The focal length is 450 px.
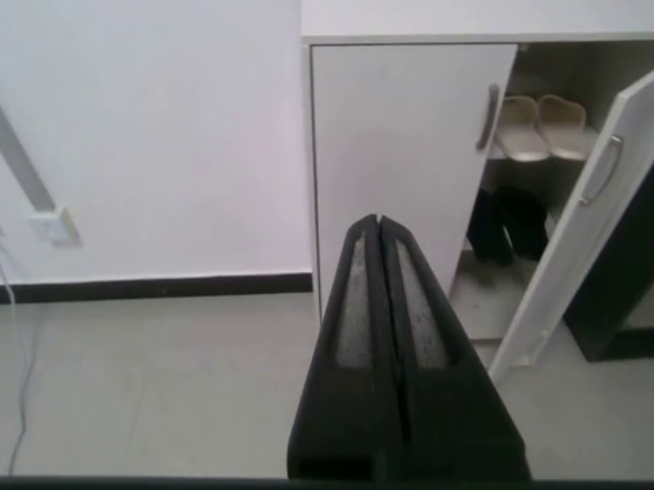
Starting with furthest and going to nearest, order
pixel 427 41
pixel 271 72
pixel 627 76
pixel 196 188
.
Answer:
pixel 196 188 → pixel 271 72 → pixel 627 76 → pixel 427 41

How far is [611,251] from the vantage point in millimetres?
831

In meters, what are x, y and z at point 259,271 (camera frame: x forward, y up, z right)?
(1.029, -0.061, -0.154)

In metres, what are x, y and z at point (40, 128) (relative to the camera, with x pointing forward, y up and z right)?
(0.759, 0.195, -0.479)

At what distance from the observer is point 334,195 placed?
22.35 inches

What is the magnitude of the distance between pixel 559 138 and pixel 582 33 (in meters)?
0.203

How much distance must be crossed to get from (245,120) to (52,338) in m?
0.666

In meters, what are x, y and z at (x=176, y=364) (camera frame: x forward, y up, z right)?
(0.946, -0.252, -0.317)

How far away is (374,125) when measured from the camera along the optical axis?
50.4cm

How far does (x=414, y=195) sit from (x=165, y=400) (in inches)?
25.82

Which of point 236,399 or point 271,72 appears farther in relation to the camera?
point 236,399

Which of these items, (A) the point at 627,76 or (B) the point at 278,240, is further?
(B) the point at 278,240

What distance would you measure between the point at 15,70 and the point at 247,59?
352mm

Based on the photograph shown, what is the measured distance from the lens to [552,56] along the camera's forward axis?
28.38 inches

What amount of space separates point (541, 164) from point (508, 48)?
1.445 ft

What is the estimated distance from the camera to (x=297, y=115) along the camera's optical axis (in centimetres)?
75.2

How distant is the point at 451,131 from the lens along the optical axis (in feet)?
1.701

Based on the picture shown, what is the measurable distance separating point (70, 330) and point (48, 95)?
529 mm

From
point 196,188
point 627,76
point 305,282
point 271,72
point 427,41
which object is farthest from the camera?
point 305,282

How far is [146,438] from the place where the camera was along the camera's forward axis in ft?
2.766

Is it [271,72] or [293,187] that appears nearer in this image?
[271,72]

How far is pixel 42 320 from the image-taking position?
102.2 cm

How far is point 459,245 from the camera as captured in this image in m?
0.658
